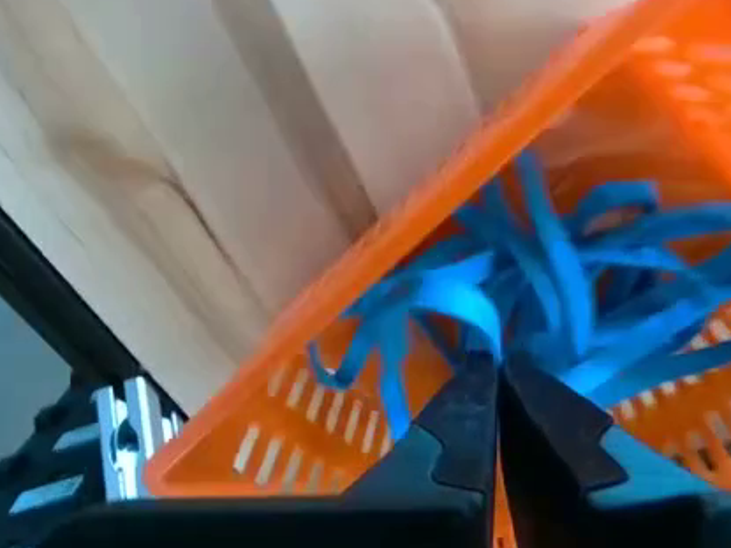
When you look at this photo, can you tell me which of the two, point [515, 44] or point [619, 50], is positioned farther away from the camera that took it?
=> point [515, 44]
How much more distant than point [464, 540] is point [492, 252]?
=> 10.2 centimetres
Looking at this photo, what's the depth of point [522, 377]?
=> 8.6 centimetres
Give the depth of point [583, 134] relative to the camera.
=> 13.4 centimetres
